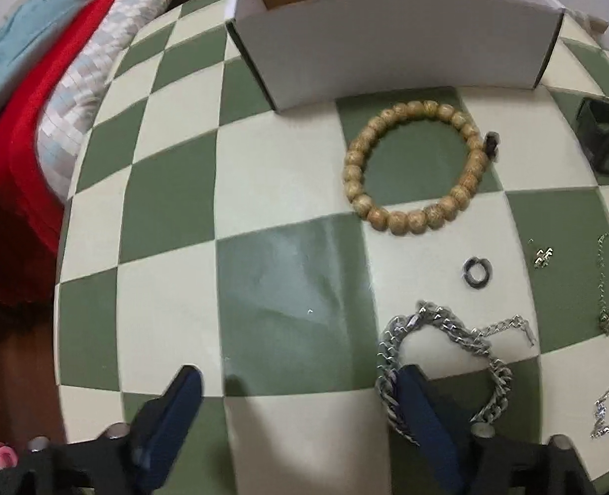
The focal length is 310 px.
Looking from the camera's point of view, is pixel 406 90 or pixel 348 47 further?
pixel 406 90

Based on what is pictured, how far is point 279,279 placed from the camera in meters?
0.142

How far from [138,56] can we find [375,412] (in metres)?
0.403

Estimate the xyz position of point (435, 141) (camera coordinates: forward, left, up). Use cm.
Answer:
(14.5, -6.9, 5.8)

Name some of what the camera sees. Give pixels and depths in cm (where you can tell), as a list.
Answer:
- open white cardboard box (391, 44): 12.8 cm
- green-and-cream checked table (292, 317): 13.5 cm
- dark ring (477, 273)
- heavy silver chain bracelet (440, 371)
- wooden bead bracelet (415, 168)

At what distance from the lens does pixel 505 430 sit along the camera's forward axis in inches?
3.74

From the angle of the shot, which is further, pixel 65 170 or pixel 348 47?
pixel 65 170

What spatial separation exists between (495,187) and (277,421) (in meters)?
0.155

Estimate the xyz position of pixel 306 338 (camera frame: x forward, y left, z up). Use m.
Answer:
(0.130, -0.001, -0.040)

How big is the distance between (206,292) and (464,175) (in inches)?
5.54

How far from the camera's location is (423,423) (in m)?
0.077

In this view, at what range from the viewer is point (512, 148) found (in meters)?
0.134

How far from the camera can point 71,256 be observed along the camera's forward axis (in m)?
0.190

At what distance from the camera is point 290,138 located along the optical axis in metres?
0.166

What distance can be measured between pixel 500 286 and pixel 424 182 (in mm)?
61

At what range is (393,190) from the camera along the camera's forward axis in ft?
0.465

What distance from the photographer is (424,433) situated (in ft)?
0.248

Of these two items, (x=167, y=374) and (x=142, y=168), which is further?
(x=142, y=168)
